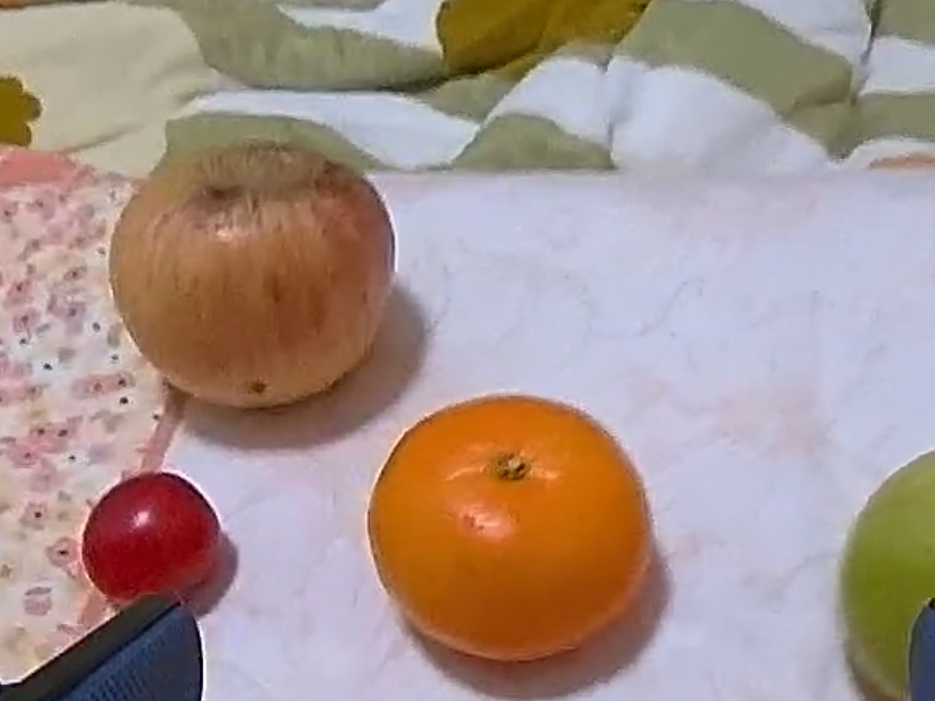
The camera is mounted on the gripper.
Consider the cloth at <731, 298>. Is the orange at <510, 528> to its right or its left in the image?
left
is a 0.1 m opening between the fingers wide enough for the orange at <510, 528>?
yes
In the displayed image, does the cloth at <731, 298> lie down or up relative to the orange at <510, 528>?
up
